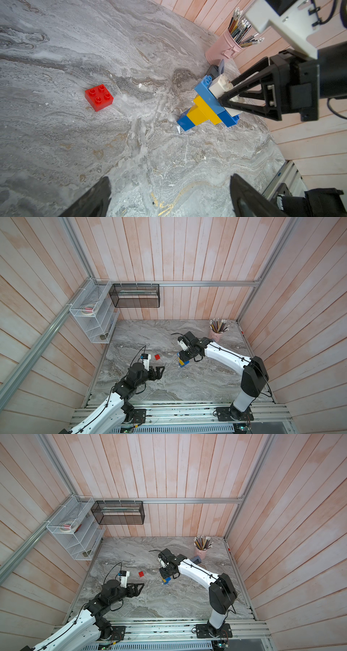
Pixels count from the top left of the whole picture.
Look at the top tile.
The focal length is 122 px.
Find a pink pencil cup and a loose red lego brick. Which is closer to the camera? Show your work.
Pink pencil cup: at (223, 50), depth ≈ 45.3 cm
Loose red lego brick: at (98, 97), depth ≈ 19.8 cm
Comparison: 19.8 < 45.3
Answer: loose red lego brick
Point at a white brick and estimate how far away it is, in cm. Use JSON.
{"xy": [217, 88], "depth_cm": 19.3}
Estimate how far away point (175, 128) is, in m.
0.285
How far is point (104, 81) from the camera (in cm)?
23.8
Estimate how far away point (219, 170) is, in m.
0.305
